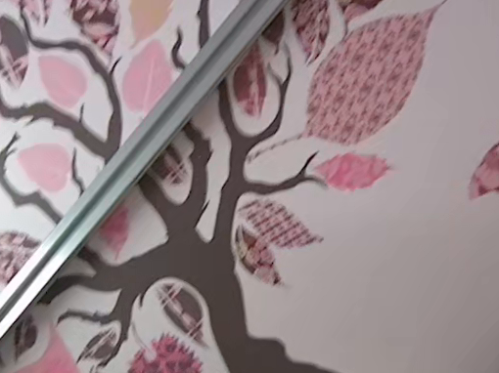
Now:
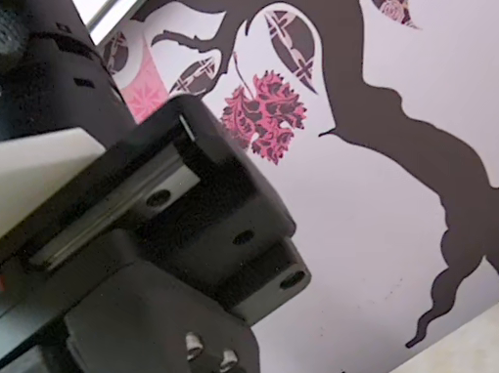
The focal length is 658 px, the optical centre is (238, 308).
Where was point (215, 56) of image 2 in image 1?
[115, 326]
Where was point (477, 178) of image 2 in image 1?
out of view
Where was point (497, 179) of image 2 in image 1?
out of view
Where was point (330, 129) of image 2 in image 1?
out of view
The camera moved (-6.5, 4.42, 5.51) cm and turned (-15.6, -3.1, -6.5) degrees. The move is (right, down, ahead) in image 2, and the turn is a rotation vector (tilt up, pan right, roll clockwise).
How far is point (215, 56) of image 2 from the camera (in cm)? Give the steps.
In image 1: (115, 326)
Lens distortion: small, but non-square pixels can throw off triangulation
Estimated depth ≈ 65.8 cm
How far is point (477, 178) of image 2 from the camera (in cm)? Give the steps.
In image 1: out of view, so can't triangulate
Estimated depth ≈ 66.1 cm
